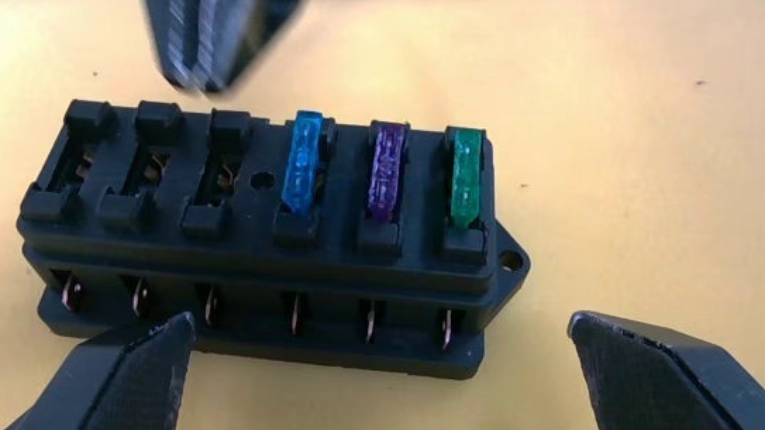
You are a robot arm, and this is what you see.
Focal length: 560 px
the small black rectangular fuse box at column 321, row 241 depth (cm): 11
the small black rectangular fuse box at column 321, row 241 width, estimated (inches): 2
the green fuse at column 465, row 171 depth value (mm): 107
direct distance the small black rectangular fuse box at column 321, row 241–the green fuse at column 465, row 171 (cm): 3
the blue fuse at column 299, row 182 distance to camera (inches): 4
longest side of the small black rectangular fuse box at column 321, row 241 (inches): 4
